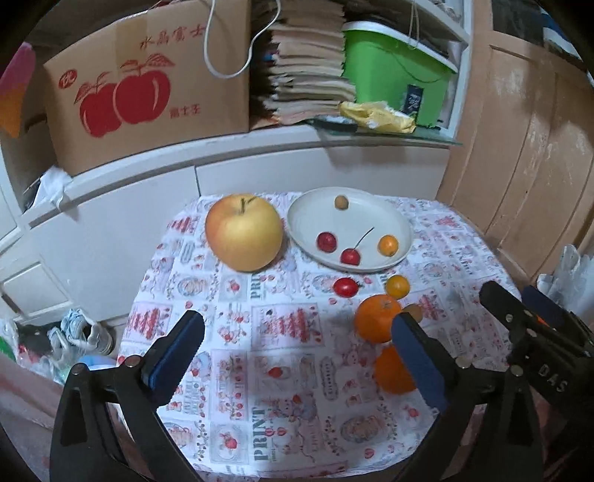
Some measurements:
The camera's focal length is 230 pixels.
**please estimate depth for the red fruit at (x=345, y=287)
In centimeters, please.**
25.1 cm

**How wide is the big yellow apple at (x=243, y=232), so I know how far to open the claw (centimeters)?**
9.0 cm

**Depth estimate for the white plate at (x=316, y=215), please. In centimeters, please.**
36.4 cm

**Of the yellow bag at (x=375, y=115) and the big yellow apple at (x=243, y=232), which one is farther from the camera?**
the yellow bag

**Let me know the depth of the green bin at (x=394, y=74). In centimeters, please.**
41.7 cm

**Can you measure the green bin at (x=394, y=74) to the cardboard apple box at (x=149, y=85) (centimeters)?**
55.2 cm

